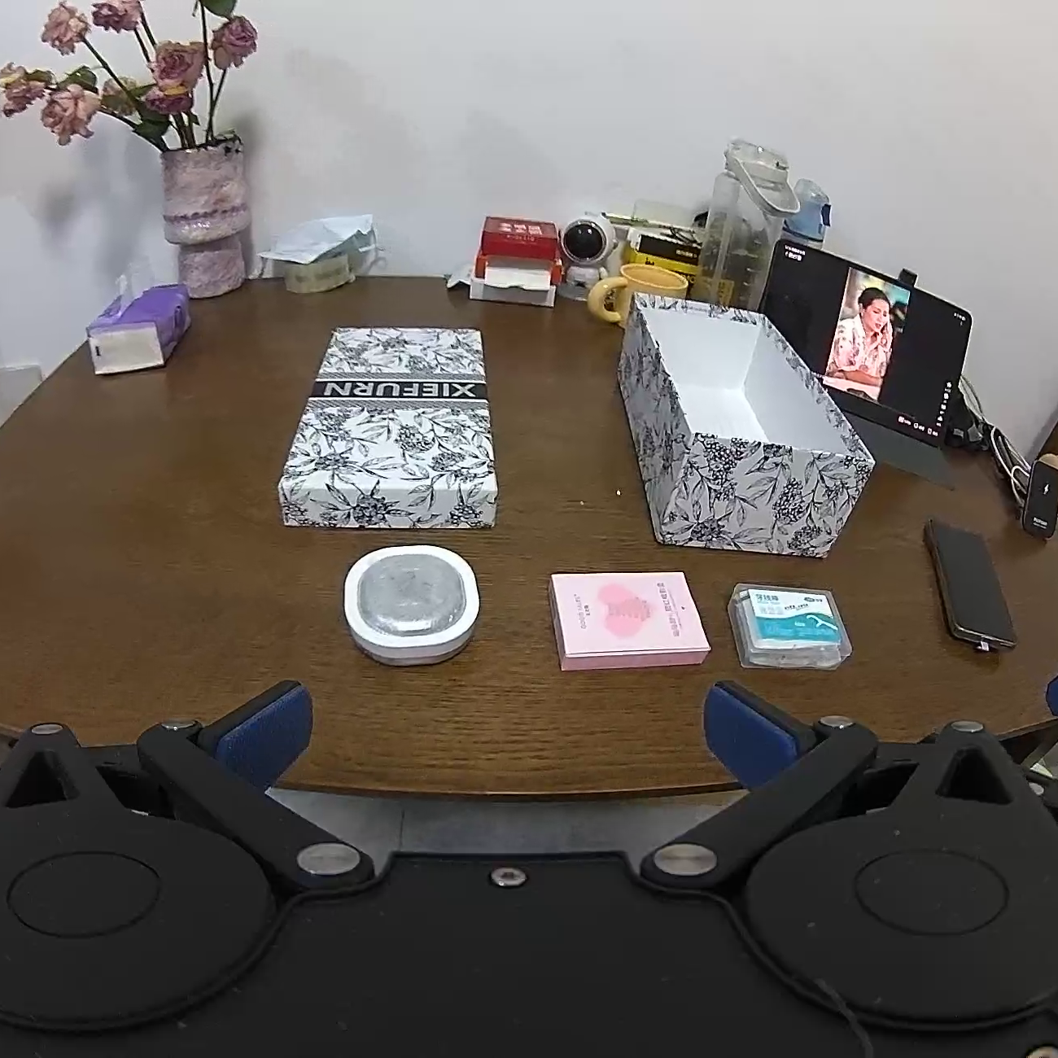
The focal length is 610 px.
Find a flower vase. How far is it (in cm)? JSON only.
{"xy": [205, 189], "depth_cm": 65.6}
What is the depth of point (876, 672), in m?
0.374
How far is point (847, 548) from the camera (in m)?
0.474
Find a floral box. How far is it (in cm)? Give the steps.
Pixel: (391, 446)
Edge pixels: (297, 428), (490, 428)
Span in pixels = 490 - 297 = 193 px
Actual span ~ 15.6 cm
Distance = focal length * actual span / span in pixels = 610 * 15.6 / 193 = 49.3 cm
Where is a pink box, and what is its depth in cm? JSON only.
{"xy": [612, 618], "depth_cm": 37.3}
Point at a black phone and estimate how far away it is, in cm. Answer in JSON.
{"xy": [973, 601], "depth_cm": 41.8}
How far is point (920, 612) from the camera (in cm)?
42.3
